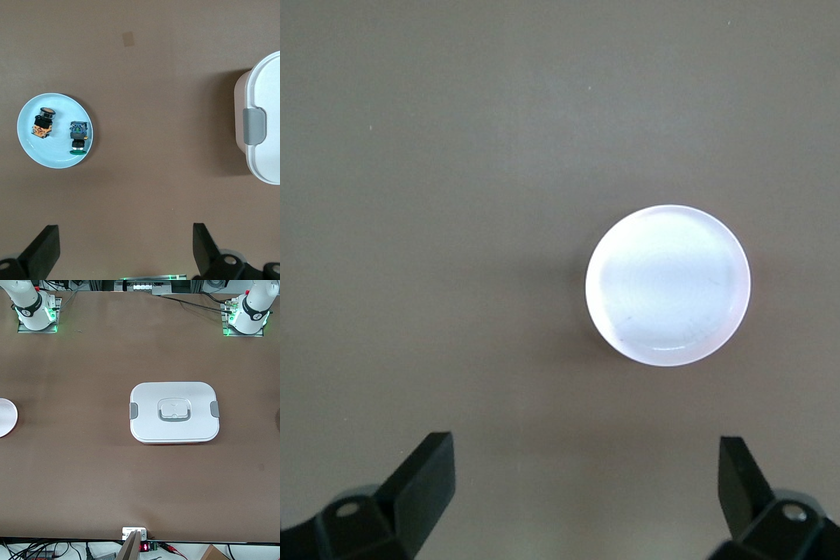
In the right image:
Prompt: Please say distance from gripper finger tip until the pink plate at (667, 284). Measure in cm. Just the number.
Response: 36.8

